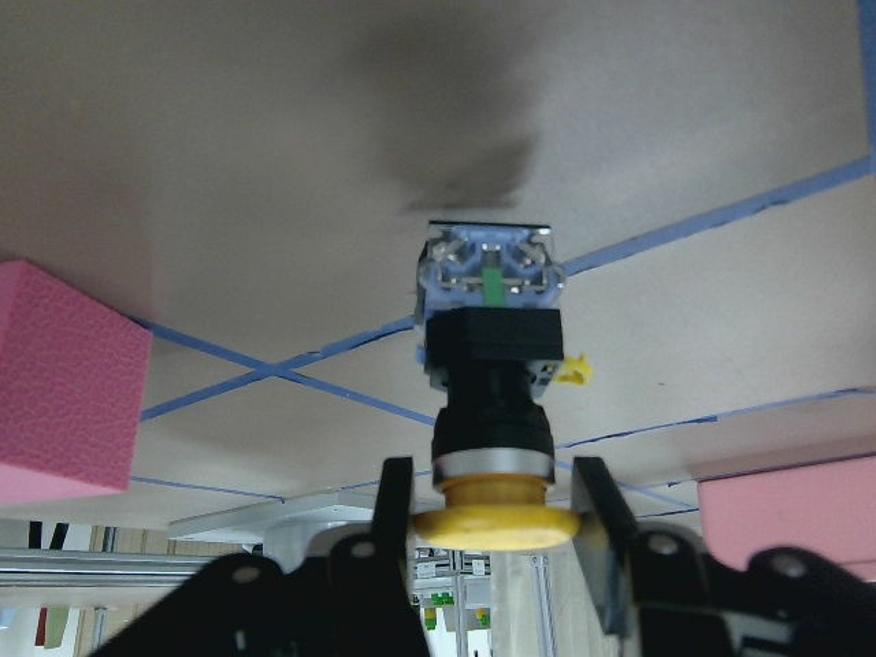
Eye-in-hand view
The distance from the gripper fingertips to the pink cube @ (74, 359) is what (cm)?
~13.9 centimeters

